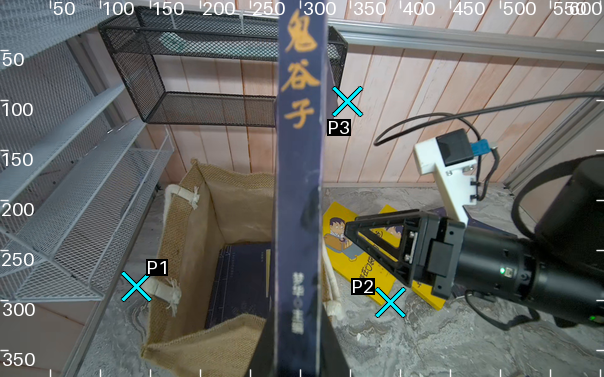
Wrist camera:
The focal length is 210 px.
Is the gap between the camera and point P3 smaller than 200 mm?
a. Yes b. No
b
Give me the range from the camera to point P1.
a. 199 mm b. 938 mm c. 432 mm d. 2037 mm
c
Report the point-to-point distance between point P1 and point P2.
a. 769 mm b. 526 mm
b
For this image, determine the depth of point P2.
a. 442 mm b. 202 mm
a
